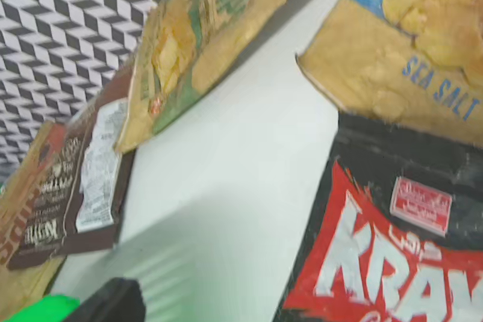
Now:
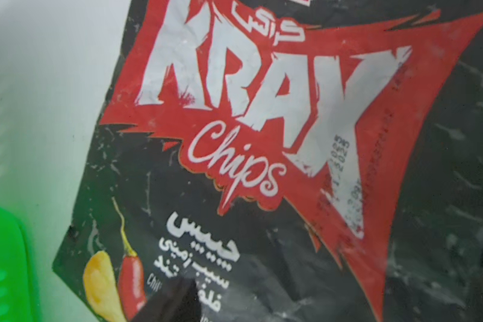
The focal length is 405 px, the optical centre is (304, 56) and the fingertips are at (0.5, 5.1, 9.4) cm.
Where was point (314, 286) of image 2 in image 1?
out of view
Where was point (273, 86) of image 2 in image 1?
[418, 290]
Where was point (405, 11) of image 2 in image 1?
out of view
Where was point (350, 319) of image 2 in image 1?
out of view
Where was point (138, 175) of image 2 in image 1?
out of view
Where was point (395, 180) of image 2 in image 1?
out of view
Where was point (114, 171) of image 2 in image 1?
out of view
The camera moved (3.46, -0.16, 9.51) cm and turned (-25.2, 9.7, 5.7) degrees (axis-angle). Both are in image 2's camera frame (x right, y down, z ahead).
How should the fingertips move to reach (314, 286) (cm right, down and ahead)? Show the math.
Same point in image 1: out of view, so can't triangulate
Estimated depth ≈ 12.0 cm
Right of the camera ≈ 0.3 cm
Down from the camera ≈ 6.4 cm
Offset = (right, down, depth) − fingertips = (0.3, 6.4, 12.0) − (0.5, 5.1, 9.4) = (-0.2, 1.3, 2.6) cm
Would closing now pinch that exact spot? no
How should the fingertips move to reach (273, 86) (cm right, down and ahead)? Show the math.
Same point in image 1: (418, 290)
Lens distortion: small
With the camera's turn undone = (418, 290) rotated by (25.2, -9.7, -5.7) degrees = (347, 79)
Parallax in x = 347 − 273 = 74 px
Pixels from centre = 347 − 304 = 43 px
Depth = (focal length × move right − pixels from centre × move ahead) ÷ parallax = (405 × 3.46 − 43 × 9.51) ÷ 74 = (1401.3 − 408.93) ÷ 74 = 992.37 ÷ 74 = 13.4 cm
Right of the camera = (x − centre x) × depth ÷ focal length = (273 − 304) × 13.4 ÷ 405 = -1.0 cm
Down from the camera = (y − centre y) × depth ÷ focal length = (86 − 56) × 13.4 ÷ 405 = 1.0 cm
Offset = (right, down, depth) − fingertips = (-1.0, 1.0, 13.4) − (0.5, 5.1, 9.4) = (-1.5, -4.1, 4.0) cm
Would closing now pinch that exact spot? no
